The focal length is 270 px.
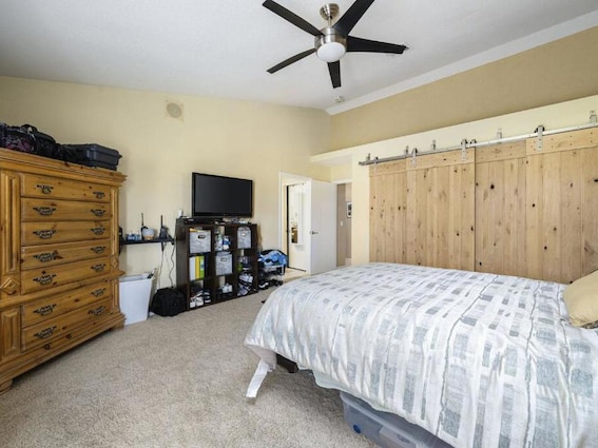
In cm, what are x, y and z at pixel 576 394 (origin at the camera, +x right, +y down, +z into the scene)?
(86, 53, 79)

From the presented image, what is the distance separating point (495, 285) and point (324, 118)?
4191 millimetres

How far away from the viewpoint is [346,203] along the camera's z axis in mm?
6022

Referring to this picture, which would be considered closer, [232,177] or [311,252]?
[232,177]

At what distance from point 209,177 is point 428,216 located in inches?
116

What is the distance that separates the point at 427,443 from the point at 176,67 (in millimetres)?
3603

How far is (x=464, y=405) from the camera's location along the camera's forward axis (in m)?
0.95

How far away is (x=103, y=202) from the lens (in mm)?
2683

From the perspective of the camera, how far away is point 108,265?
108 inches

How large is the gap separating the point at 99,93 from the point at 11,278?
2.17 meters

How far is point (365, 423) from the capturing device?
136 cm

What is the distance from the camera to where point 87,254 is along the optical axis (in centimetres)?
252

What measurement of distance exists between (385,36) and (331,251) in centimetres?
377

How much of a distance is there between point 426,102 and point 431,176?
115 cm

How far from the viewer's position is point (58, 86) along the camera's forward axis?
115 inches

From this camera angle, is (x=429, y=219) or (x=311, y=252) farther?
(x=311, y=252)

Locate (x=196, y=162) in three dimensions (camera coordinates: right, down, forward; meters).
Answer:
(-1.38, -0.84, 3.78)

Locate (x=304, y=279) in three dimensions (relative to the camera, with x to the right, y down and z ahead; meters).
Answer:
(0.04, 0.39, 1.88)

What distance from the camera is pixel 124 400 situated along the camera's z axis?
1787 millimetres

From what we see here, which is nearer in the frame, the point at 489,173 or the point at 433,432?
the point at 433,432

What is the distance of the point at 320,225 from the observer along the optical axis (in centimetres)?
519

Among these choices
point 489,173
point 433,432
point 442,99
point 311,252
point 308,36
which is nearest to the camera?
point 433,432

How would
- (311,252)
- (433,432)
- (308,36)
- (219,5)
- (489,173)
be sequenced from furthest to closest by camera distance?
(311,252)
(489,173)
(308,36)
(219,5)
(433,432)
